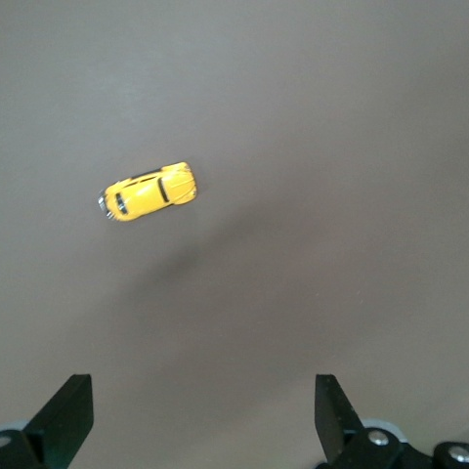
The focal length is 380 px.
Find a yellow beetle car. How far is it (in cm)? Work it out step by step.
Location: (142, 194)
Edges: (101, 208), (193, 179)
Apparent span = √((193 − 101)² + (208 − 179)²) = 96 px
Real span ≈ 11.7 cm
Depth = focal length × real span / apparent span = 380 × 11.7 / 96 = 46.3 cm
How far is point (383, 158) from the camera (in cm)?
49.0
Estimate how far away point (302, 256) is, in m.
0.509
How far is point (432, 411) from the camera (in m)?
0.619
